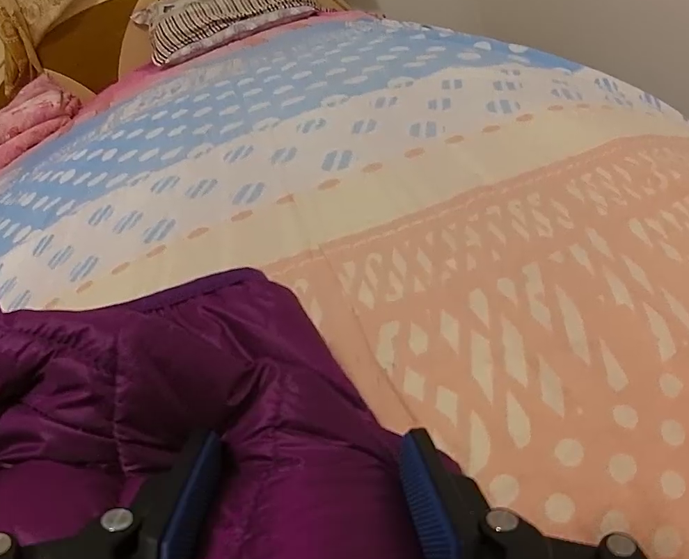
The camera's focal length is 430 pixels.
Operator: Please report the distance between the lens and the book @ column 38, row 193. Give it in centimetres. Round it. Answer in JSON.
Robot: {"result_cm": null}
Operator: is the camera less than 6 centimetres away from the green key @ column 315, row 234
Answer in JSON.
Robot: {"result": null}
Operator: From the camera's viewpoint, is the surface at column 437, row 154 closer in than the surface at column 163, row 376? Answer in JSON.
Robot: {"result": false}
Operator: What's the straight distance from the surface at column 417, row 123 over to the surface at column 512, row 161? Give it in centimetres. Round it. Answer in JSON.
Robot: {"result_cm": 10}
